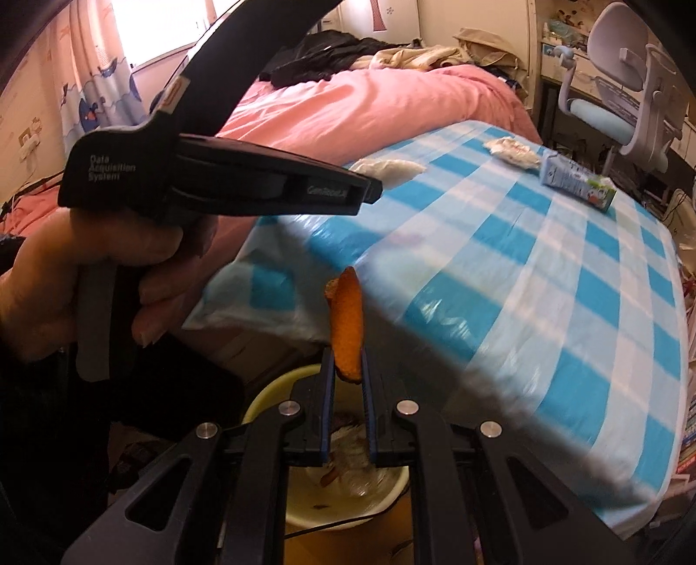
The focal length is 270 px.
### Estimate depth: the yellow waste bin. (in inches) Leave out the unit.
13.5

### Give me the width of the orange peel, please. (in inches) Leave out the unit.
0.7

